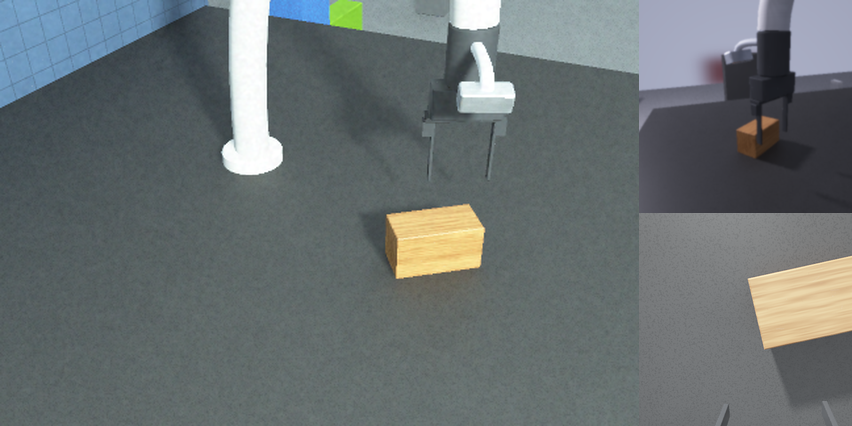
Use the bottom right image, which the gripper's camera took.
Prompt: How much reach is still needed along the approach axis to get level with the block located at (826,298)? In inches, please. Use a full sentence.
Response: To be level with the block located at (826,298), the gripper must still advance 0.4 in.

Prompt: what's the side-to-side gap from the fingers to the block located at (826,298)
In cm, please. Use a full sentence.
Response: With respect to the gripper tips, the lateral displacement of the block located at (826,298) is 3.6 cm to the right.

